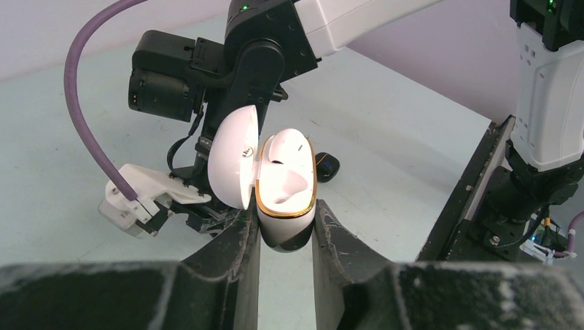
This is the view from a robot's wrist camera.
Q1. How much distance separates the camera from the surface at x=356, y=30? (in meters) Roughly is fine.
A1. Approximately 0.23 m.

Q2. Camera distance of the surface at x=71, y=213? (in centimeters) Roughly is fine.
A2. I'd estimate 40 cm.

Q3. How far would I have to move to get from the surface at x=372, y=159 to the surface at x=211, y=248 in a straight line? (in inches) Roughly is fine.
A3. Approximately 19 in.

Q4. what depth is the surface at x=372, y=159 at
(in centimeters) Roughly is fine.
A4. 55 cm, roughly.

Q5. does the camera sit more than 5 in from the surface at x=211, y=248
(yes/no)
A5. No

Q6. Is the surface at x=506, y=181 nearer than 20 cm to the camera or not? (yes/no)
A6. No

